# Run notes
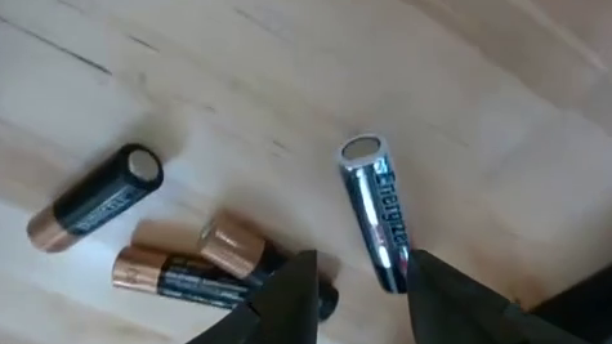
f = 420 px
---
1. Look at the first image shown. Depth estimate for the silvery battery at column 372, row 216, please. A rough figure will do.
approx. 11 centimeters
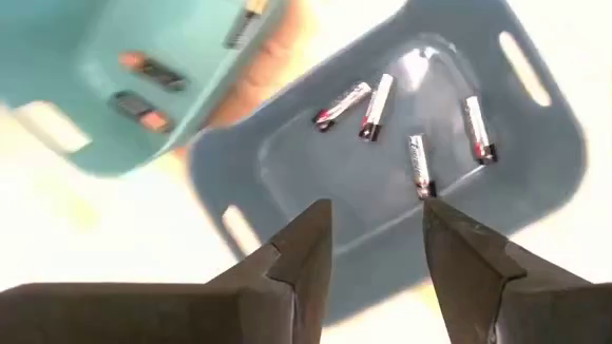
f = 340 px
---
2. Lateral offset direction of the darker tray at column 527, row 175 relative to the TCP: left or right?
right
